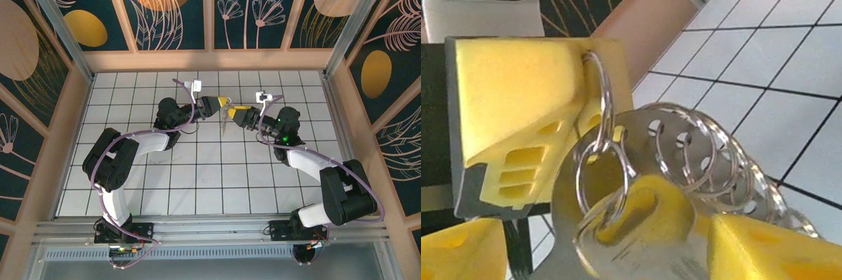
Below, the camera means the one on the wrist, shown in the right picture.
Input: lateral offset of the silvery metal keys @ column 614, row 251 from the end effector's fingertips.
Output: 0.2 cm to the right
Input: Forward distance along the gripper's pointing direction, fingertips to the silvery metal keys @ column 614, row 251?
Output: 0.5 cm
